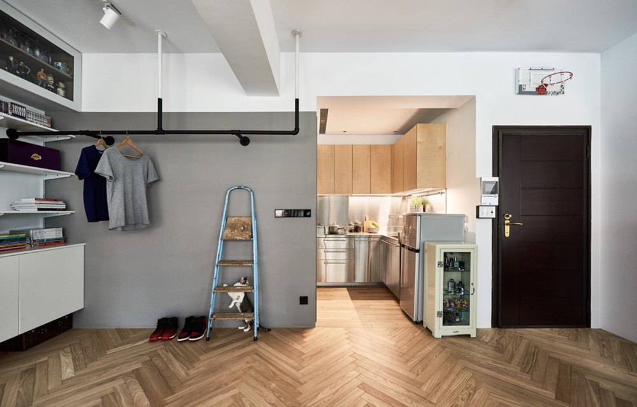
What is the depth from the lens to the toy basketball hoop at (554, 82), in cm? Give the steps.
Edge pixels: (536, 93), (573, 73)
True span across the view ≈ 42.4 cm
Span in the image = √((573 - 536)² + (93 - 73)²) = 42 px
Focal length ≈ 280 px
Distance from the camera = focal length · true span / span in the image = 280 · 42.4 / 42 = 282.7 cm
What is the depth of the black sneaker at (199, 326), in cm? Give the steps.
Edge pixels: (201, 315), (196, 340)
True span across the view ≈ 24.5 cm
Span in the image = √((201 - 196)² + (340 - 315)²) = 25 px
Distance from the camera = focal length · true span / span in the image = 280 · 24.5 / 25 = 274.4 cm
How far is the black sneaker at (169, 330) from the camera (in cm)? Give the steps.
Edge pixels: (175, 316), (166, 340)
True span across the view ≈ 24.5 cm
Span in the image = √((175 - 166)² + (340 - 316)²) = 26 px
Distance from the camera = focal length · true span / span in the image = 280 · 24.5 / 26 = 263.8 cm
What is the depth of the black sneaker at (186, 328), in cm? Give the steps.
Edge pixels: (192, 315), (181, 341)
True span across the view ≈ 26.8 cm
Span in the image = √((192 - 181)² + (341 - 315)²) = 28 px
Distance from the camera = focal length · true span / span in the image = 280 · 26.8 / 28 = 268.0 cm
